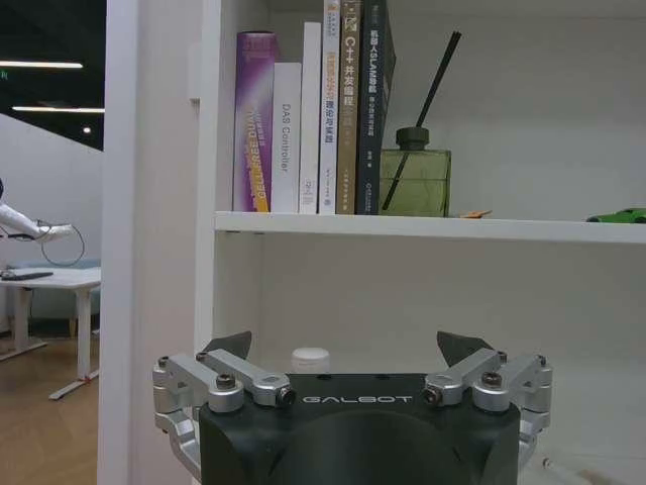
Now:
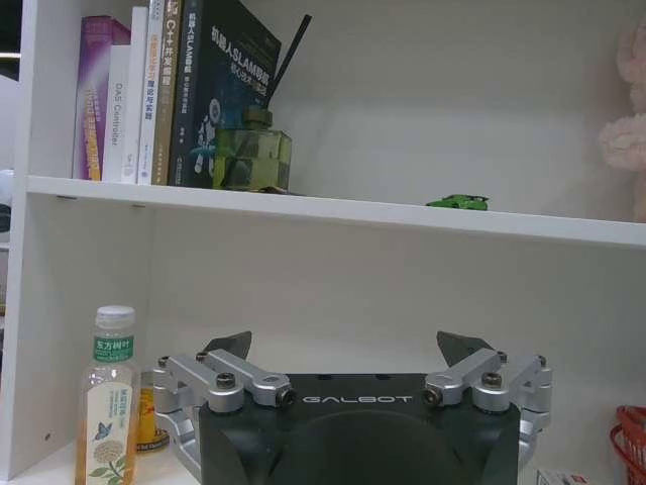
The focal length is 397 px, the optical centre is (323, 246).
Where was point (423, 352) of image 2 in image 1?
[554, 358]
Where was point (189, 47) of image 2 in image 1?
[372, 66]
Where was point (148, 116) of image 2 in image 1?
[329, 139]
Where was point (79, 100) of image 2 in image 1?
[238, 123]
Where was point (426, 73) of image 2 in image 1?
[542, 88]
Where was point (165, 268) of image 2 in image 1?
[277, 297]
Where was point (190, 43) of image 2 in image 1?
[373, 62]
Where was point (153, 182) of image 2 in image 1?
[338, 210]
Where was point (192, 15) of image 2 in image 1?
[374, 32]
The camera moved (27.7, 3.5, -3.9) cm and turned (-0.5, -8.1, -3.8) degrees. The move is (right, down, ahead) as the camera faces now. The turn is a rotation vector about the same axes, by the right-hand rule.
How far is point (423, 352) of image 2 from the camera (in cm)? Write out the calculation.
Same point in image 1: (554, 358)
Lens distortion: small
Corrected for the turn = (554, 358) rotated by (0.5, 8.1, 3.8) degrees = (627, 384)
Disparity in x = 627 − 423 = 204 px
Pixels from centre = 627 − 323 = 304 px
Depth = (focal length × move right − pixels from centre × move ahead) ÷ disparity = (397 × 27.7 − 304 × (-3.9)) ÷ 204 = (10996.9 − (-1185.6)) ÷ 204 = 12182.5 ÷ 204 = 59.7 cm
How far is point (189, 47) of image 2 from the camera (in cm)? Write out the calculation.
Same point in image 1: (372, 66)
Lens distortion: small
Corrected for the turn = (372, 66) rotated by (0.5, 8.1, 3.8) degrees = (443, 62)
Disparity in x = 443 − 189 = 254 px
Pixels from centre = 443 − 323 = 120 px
Depth = (focal length × move right − pixels from centre × move ahead) ÷ disparity = (397 × 27.7 − 120 × (-3.9)) ÷ 254 = (10996.9 − (-468)) ÷ 254 = 11464.9 ÷ 254 = 45.1 cm
